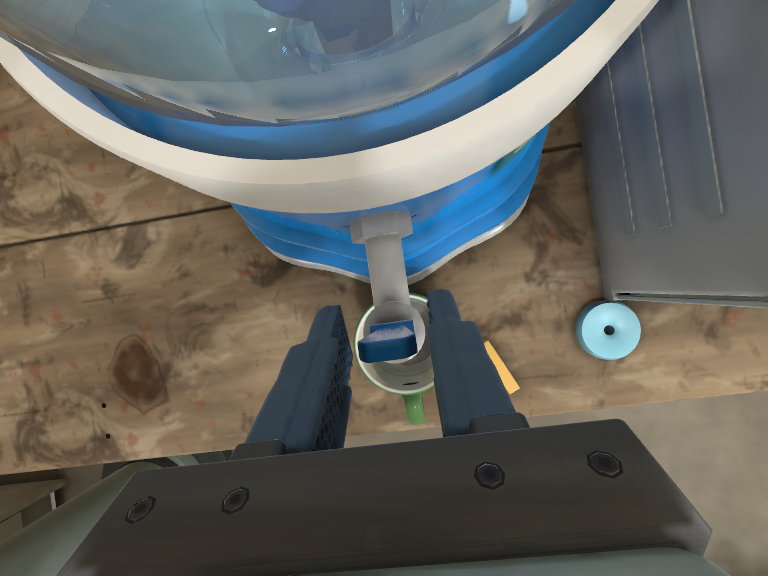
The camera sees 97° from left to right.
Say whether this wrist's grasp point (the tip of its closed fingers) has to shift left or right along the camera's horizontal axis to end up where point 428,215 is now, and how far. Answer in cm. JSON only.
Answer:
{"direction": "right", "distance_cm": 2.7}

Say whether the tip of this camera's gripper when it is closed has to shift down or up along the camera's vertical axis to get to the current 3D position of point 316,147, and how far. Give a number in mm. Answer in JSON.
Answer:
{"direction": "up", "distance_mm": 74}

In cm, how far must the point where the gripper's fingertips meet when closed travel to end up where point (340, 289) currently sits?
21.8

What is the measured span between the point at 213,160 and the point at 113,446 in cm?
43.4

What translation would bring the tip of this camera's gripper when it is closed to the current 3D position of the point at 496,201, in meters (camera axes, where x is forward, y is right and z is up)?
(0.106, 0.084, 0.082)

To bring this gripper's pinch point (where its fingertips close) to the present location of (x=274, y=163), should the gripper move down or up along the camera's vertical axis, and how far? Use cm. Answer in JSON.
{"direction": "up", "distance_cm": 5.8}

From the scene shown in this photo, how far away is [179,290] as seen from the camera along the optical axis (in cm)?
38.1

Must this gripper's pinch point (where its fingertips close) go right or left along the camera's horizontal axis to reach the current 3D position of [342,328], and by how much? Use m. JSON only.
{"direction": "left", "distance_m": 0.020}

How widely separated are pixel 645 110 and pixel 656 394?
26.3 cm

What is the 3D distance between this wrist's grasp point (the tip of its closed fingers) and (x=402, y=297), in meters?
0.039

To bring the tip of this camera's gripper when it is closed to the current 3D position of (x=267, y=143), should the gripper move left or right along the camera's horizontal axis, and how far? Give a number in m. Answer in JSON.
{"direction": "left", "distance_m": 0.050}

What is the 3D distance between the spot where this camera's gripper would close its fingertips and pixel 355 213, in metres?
0.062

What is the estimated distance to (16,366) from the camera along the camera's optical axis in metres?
0.399

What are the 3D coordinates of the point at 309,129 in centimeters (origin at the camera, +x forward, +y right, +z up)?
(14.0, -3.1, 6.5)

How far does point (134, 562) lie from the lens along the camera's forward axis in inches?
2.05

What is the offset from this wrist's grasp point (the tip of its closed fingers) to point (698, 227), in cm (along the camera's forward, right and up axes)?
(6.6, 20.0, 5.6)

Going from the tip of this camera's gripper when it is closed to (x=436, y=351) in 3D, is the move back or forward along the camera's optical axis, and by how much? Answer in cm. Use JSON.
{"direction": "back", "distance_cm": 4.7}

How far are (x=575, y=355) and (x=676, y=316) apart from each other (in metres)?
0.103

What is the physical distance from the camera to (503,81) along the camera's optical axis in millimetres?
133

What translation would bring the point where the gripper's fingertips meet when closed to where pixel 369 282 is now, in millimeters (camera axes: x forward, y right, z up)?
(198, -17, 22)
